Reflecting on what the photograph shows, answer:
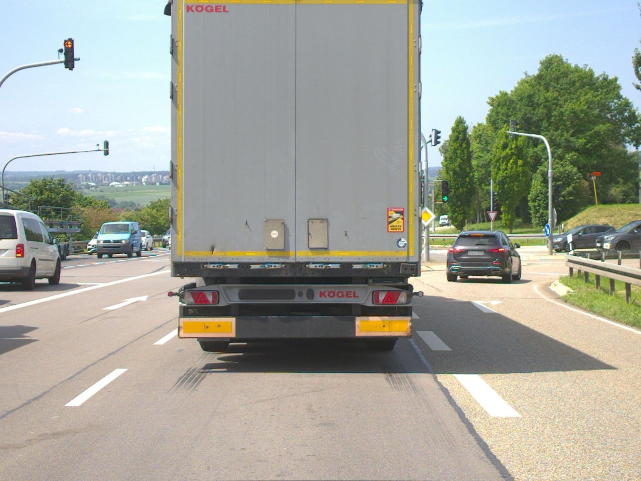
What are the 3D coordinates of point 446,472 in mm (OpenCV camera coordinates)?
(788, 1447, 8636)

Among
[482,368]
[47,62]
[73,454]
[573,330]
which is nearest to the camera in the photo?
[73,454]

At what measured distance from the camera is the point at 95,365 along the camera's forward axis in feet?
48.3

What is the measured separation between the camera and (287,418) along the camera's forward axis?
10887 millimetres

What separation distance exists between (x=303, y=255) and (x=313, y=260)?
0.37ft

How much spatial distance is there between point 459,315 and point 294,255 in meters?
10.3

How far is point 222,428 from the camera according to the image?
10.4 metres

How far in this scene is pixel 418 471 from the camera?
866cm

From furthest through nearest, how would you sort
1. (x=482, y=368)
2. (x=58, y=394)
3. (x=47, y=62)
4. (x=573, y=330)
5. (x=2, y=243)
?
(x=47, y=62) → (x=2, y=243) → (x=573, y=330) → (x=482, y=368) → (x=58, y=394)

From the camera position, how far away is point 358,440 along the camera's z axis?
9781 mm

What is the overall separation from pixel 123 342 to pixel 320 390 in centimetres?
527

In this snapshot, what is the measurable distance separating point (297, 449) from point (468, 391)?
12.3ft

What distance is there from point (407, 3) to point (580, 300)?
52.4ft

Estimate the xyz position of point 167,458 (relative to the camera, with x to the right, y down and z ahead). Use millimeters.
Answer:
(-1006, 1423, 9028)

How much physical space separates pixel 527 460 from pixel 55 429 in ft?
11.5

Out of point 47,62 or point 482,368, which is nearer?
point 482,368

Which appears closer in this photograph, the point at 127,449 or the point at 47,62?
the point at 127,449

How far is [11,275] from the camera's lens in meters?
30.8

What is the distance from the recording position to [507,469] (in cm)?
873

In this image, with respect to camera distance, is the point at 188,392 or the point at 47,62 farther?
the point at 47,62

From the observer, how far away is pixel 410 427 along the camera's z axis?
34.7 ft

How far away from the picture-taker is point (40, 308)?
24554mm

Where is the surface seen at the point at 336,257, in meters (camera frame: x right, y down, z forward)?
(0.16, 0.16, 13.70)
